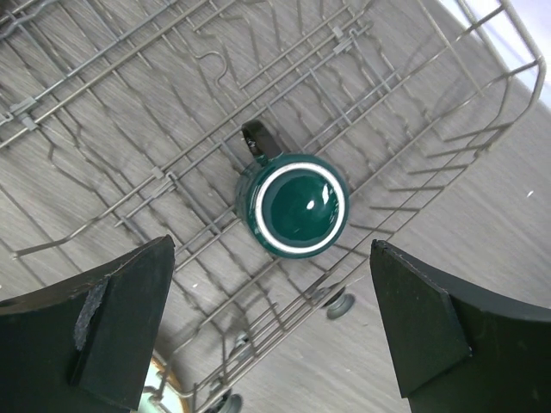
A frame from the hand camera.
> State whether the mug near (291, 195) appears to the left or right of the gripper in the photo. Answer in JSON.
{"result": "right"}
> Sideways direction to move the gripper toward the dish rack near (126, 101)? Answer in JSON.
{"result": "left"}
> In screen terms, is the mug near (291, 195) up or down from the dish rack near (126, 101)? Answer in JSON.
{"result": "down"}
